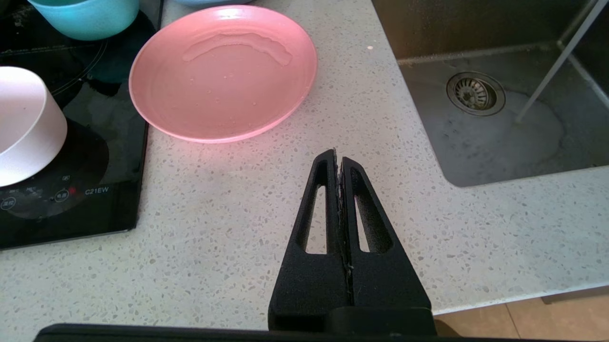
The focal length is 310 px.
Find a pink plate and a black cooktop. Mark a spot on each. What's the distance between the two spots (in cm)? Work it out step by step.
Pink plate: at (225, 67), depth ≈ 37.1 cm
Black cooktop: at (74, 202), depth ≈ 29.0 cm
Gap in the image plane ≈ 19.9 cm
Depth gap = 37.1 − 29.0 = 8.1 cm
Total distance = √(gap in the image plane² + depth gap²) = √(19.9² + 8.1²) = 21.5 cm
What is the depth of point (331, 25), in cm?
39.3
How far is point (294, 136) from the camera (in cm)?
31.2
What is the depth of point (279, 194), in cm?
28.9
